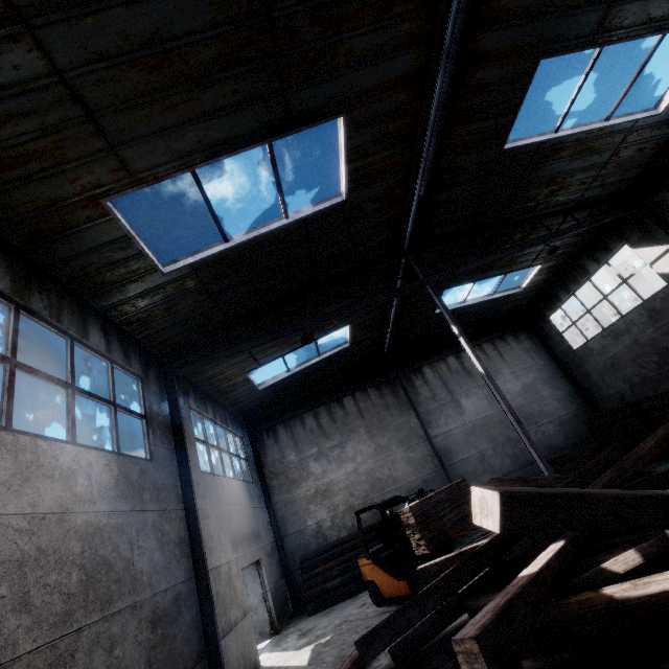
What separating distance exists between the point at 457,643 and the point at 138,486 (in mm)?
5909

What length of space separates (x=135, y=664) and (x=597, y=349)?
711 inches

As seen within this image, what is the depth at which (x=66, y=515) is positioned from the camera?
14.7ft

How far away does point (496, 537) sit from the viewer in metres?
4.85

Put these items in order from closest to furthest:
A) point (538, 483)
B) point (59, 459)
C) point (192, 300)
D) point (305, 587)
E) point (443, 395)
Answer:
point (59, 459), point (538, 483), point (192, 300), point (305, 587), point (443, 395)

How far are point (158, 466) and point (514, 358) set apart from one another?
55.1ft

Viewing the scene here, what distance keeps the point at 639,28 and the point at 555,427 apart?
14568mm

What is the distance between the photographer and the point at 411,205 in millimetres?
9148

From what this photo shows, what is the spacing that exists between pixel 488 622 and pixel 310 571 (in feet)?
38.4

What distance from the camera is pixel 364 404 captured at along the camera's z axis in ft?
55.1

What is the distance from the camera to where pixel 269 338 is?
952 cm

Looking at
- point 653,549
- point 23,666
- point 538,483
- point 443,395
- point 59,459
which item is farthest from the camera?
point 443,395

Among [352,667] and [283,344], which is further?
[283,344]

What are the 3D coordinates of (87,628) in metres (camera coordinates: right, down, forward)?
(-3.09, 3.68, 4.18)

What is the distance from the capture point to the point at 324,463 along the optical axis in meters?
15.6

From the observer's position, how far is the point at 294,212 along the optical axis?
7680 millimetres

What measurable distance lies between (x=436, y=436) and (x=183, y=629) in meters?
12.4

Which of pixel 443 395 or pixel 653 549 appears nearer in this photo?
pixel 653 549

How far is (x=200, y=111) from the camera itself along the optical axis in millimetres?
5051

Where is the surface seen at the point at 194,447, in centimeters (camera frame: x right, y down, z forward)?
(-394, 320, 945)

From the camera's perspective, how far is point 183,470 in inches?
316

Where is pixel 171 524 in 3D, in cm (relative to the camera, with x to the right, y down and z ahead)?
(-335, 391, 690)

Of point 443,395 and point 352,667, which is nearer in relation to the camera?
point 352,667
